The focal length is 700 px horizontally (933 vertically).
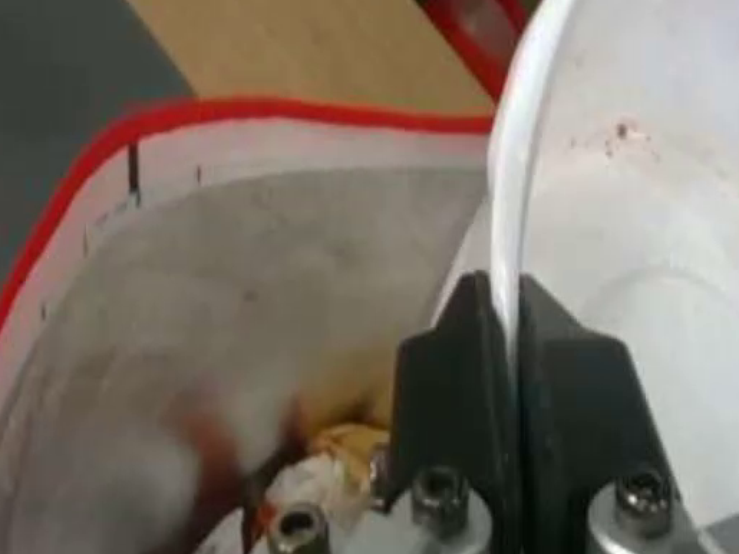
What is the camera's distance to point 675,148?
0.211m

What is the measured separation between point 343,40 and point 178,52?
0.489 feet

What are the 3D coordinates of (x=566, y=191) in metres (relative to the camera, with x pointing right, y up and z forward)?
(0.057, 0.019, 0.199)

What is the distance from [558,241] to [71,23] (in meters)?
0.458

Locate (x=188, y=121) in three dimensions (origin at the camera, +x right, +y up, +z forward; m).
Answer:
(-0.051, 0.033, 0.206)

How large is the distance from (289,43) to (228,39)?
0.173ft

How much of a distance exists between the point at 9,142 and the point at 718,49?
448 mm

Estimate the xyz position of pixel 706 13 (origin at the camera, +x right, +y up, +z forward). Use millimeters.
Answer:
(95, 56, 191)

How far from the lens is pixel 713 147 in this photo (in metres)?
0.211

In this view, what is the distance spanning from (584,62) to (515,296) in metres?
0.079

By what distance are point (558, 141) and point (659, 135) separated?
38mm

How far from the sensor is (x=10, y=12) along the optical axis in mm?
527

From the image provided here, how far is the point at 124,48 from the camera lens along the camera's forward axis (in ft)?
1.807

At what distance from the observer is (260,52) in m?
0.602

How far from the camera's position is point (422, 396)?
0.358 ft

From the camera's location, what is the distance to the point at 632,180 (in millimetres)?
208

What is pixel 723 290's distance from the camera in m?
0.211

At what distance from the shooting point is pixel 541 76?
136mm
